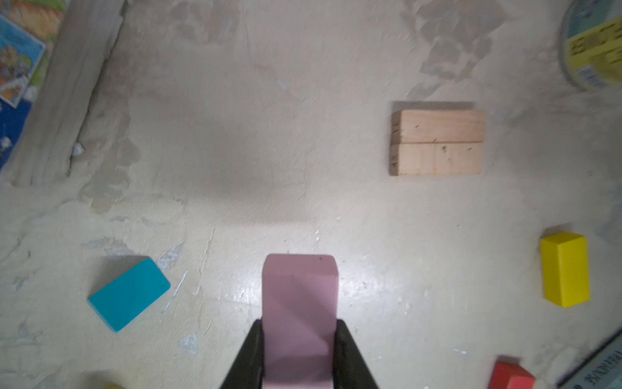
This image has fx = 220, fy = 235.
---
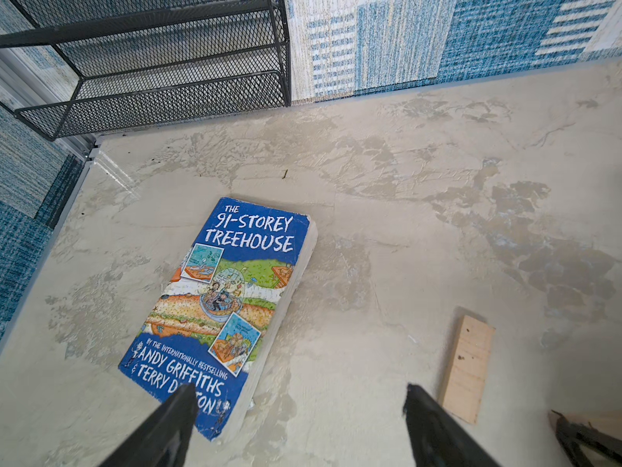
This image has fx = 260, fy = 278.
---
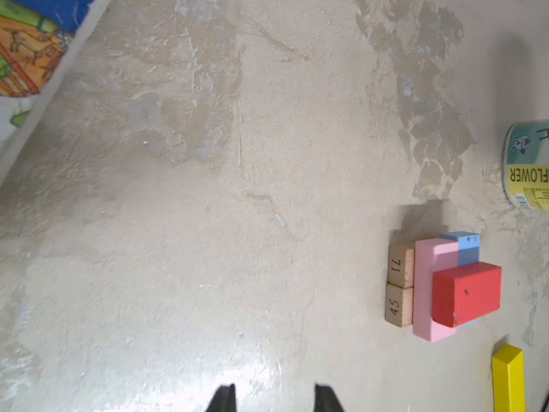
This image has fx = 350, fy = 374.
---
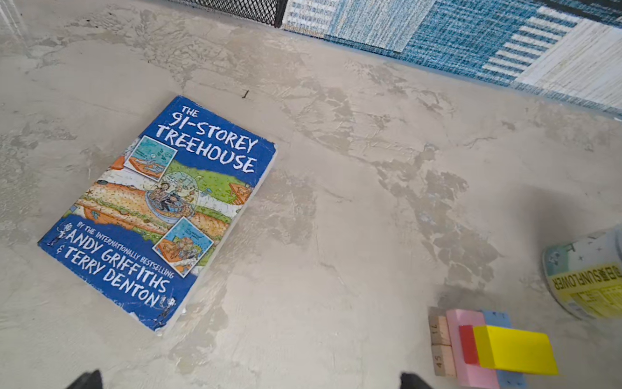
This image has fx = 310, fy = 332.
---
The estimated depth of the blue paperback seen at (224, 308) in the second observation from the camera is 9.9 inches.
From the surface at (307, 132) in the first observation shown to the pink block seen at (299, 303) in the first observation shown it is 5.0 inches.
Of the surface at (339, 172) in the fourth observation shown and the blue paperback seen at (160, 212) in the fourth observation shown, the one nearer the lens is the blue paperback seen at (160, 212) in the fourth observation shown.
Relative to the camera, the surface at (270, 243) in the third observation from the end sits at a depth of 10.9 inches.
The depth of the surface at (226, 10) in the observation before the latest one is 6.6 inches.
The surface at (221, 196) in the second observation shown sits 13.9 inches from the camera.
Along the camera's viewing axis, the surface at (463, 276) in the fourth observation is 15.4 inches out.
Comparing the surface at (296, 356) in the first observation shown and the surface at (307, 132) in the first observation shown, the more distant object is the surface at (307, 132) in the first observation shown.
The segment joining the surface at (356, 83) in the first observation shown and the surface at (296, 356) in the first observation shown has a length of 7.0 inches.
